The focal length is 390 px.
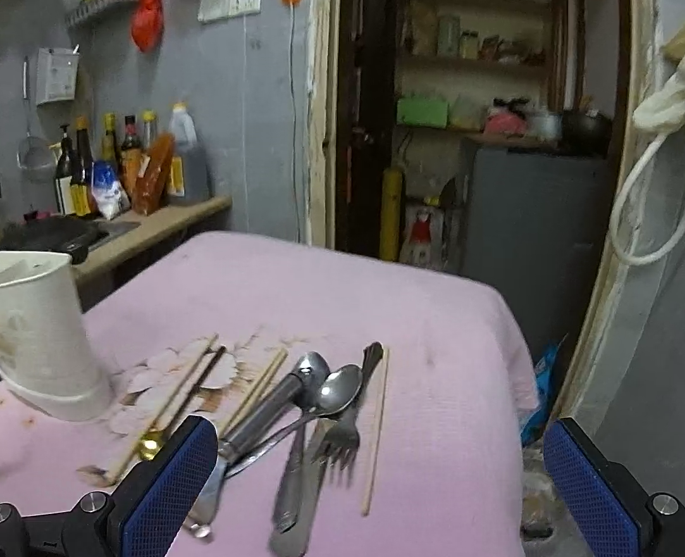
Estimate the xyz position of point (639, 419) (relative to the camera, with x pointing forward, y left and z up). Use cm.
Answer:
(66.1, -68.1, -31.8)

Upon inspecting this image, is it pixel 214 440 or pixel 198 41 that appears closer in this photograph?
pixel 214 440

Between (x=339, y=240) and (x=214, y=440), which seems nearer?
(x=214, y=440)

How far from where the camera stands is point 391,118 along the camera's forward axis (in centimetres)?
171.0

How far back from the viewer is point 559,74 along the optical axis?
1.498 metres

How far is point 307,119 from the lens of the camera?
0.820 metres

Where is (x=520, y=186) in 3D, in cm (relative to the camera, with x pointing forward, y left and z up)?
(105.4, -52.5, 28.3)

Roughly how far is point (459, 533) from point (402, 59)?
2.133 meters

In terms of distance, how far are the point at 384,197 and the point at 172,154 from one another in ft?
3.751

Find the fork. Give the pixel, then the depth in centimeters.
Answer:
(339, 440), 25.4 centimeters

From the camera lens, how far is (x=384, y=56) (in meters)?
1.529

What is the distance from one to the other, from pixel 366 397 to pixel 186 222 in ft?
2.106

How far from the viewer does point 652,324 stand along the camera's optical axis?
0.685 m

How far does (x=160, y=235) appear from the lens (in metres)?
0.713

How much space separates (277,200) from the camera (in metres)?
0.915

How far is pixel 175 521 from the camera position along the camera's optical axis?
74 millimetres

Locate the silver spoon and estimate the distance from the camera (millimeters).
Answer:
(339, 387), 284 millimeters

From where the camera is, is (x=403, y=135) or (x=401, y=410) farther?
(x=403, y=135)

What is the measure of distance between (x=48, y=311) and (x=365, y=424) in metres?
0.257
